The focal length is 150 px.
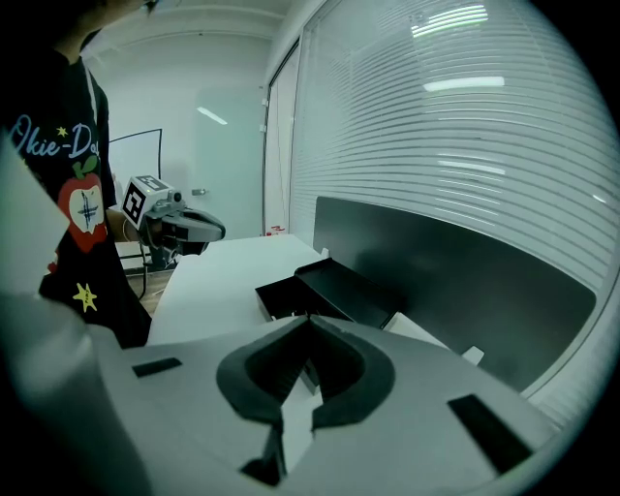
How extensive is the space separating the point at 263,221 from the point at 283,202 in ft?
1.516

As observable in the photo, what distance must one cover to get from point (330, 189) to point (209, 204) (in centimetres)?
163.6

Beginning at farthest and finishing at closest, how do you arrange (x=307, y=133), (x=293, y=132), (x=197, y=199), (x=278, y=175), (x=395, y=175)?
(x=278, y=175) > (x=197, y=199) > (x=293, y=132) > (x=307, y=133) > (x=395, y=175)

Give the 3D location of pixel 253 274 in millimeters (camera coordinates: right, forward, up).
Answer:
(-189, 476, -99)

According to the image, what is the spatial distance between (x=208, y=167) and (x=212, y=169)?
5.4cm

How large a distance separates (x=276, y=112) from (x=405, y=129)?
2.098m

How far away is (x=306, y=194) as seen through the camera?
2.391ft

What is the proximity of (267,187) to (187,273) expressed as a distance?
1.594 meters

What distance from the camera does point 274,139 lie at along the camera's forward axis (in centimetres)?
168.2

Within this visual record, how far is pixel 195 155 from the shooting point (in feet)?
4.168

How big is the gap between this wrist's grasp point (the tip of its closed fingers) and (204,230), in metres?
0.202

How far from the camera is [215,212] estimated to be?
1.591 m

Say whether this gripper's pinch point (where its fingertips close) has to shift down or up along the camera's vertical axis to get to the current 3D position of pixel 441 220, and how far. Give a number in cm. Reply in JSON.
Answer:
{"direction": "up", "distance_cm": 10.1}

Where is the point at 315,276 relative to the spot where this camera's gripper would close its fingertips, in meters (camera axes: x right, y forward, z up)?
(0.024, 0.262, -0.026)

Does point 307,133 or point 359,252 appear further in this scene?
point 307,133

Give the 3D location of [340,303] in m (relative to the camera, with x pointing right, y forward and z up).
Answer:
(0.064, 0.280, -0.117)

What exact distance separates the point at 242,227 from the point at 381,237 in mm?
1757

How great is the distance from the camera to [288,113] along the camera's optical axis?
1.623 meters

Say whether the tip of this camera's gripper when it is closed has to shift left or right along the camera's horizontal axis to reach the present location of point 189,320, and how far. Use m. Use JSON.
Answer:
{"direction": "left", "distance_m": 0.271}

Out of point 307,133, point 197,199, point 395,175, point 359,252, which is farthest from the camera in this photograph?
point 197,199

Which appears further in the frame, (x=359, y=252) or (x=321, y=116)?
(x=321, y=116)

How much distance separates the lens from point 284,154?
183.8 cm

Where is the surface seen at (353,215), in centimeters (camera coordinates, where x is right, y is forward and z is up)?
(13.4, 42.7, 9.1)

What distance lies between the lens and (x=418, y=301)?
0.275 metres

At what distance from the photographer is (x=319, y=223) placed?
1.969ft

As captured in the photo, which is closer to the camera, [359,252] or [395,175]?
[395,175]

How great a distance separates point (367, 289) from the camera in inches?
12.73
